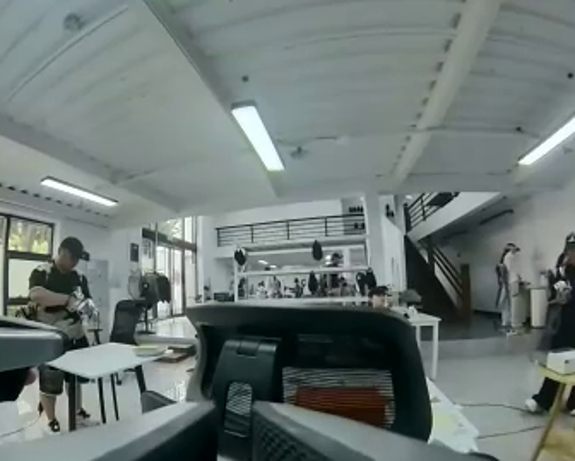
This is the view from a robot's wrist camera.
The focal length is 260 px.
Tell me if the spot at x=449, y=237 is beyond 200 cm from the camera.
Yes
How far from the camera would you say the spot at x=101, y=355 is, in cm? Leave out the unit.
127
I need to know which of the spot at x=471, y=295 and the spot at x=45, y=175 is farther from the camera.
spot at x=471, y=295
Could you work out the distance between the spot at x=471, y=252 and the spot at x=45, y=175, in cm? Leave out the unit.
718
